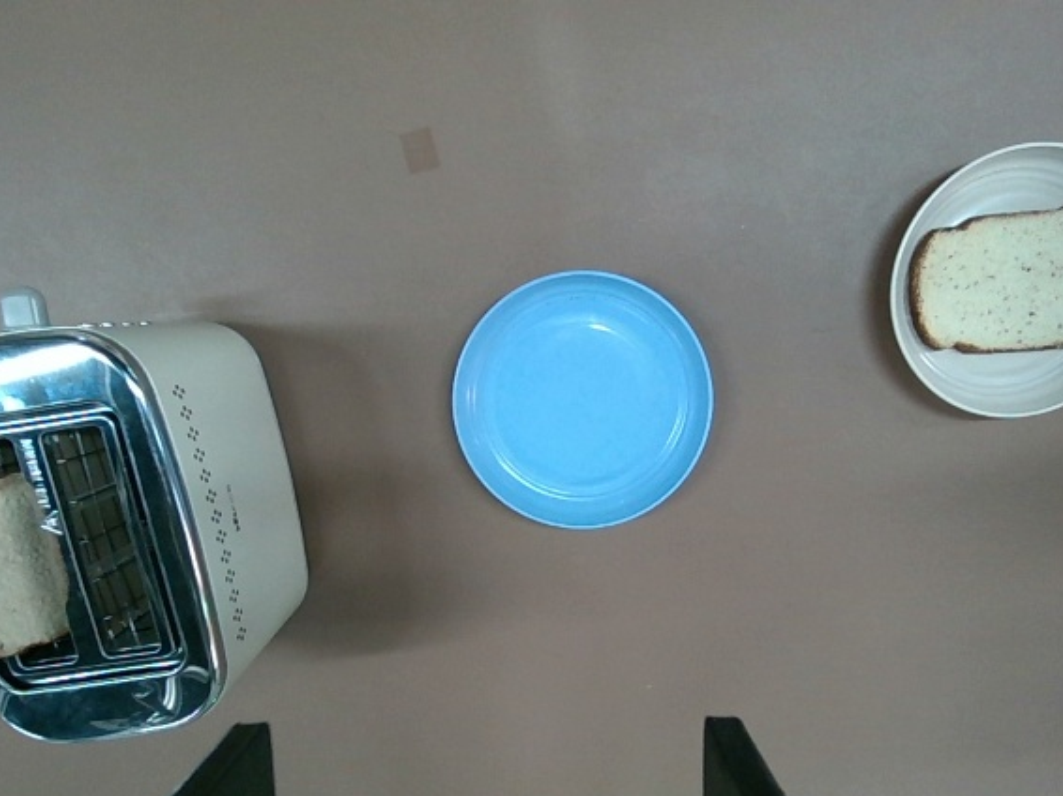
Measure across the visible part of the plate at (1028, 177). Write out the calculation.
True size ≈ 19.7 cm
Edges: (1012, 147), (1012, 415)
Size in the image = 415 − 147 = 268 px
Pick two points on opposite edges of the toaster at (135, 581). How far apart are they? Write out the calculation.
True size ≈ 24.3 cm
Edges: (75, 327), (170, 725)
Size in the image = √((170 − 75)² + (725 − 327)²) = 409 px
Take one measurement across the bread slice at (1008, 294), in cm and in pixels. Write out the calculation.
True size ≈ 10.0 cm
Edges: (1001, 215), (1013, 349)
Size in the image = √((1013 − 1001)² + (349 − 215)²) = 135 px
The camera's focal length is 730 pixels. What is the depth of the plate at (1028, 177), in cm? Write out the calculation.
Distance from the camera = focal length × true size ÷ size in the image = 730 × 19.7 ÷ 268 = 53.7 cm
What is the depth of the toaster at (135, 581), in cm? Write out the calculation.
Distance from the camera = focal length × true size ÷ size in the image = 730 × 24.3 ÷ 409 = 43.4 cm
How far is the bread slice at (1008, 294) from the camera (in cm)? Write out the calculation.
Distance from the camera = focal length × true size ÷ size in the image = 730 × 10.0 ÷ 135 = 54.1 cm
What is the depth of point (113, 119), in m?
0.542
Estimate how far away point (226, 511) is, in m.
0.466
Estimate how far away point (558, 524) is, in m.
0.583
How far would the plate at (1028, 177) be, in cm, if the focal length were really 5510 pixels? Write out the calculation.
Distance from the camera = focal length × true size ÷ size in the image = 5510 × 19.7 ÷ 268 = 405.0 cm
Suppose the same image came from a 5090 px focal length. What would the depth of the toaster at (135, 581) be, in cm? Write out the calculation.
Distance from the camera = focal length × true size ÷ size in the image = 5090 × 24.3 ÷ 409 = 302.4 cm
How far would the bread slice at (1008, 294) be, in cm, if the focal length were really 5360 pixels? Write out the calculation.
Distance from the camera = focal length × true size ÷ size in the image = 5360 × 10.0 ÷ 135 = 397.0 cm
